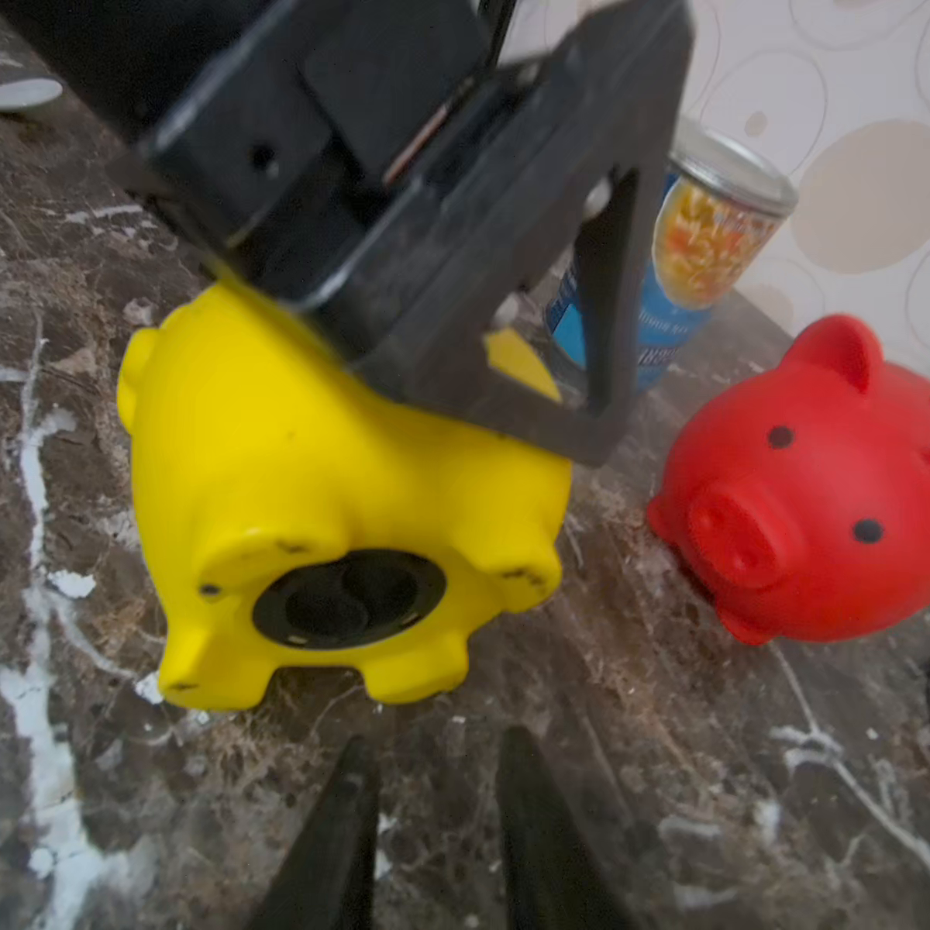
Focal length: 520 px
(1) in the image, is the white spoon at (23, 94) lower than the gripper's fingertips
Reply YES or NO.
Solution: NO
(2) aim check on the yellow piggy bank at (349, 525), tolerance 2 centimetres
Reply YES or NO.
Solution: NO
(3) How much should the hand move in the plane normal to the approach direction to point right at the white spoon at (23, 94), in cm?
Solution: left: 22.2 centimetres, up: 12.8 centimetres
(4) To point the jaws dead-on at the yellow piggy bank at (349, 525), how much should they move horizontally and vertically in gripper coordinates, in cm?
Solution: left: 1.6 centimetres, up: 3.7 centimetres
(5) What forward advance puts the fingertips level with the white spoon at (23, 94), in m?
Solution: 0.264 metres
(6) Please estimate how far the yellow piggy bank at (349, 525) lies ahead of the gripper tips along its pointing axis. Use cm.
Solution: 1.6 centimetres
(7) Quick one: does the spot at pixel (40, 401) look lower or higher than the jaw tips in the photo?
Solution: higher
